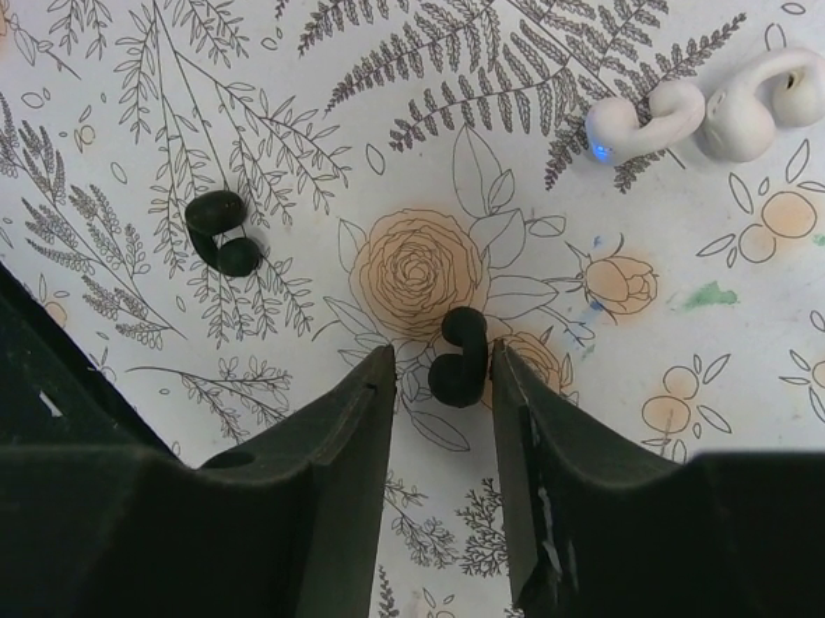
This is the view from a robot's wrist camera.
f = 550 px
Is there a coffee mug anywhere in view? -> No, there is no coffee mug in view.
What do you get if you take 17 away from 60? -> 43
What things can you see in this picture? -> Black and white earbuds, a botanical-patterned surface, gripper fingers
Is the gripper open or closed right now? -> The gripper is open, with a gap between its two fingers.
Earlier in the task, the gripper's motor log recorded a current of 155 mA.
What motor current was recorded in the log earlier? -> 155 mA
